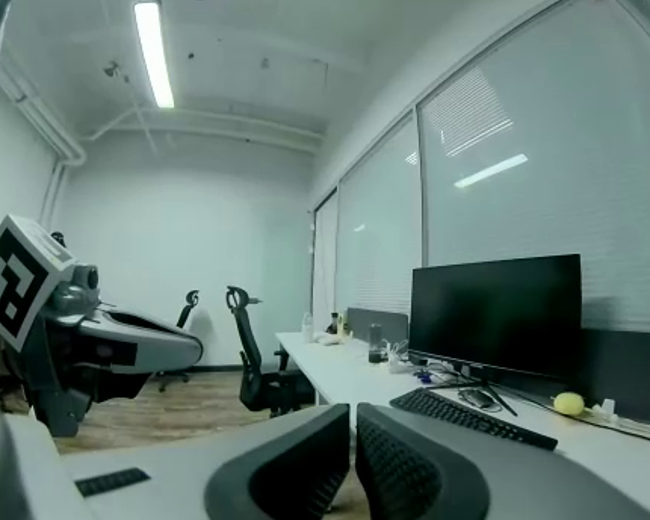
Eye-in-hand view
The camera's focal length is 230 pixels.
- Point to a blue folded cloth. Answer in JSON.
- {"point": null}
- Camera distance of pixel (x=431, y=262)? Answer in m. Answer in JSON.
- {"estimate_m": 1.13}
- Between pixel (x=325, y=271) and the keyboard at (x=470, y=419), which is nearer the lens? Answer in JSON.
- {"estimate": "keyboard at (x=470, y=419)"}
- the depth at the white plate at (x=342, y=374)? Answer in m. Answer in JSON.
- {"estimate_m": null}
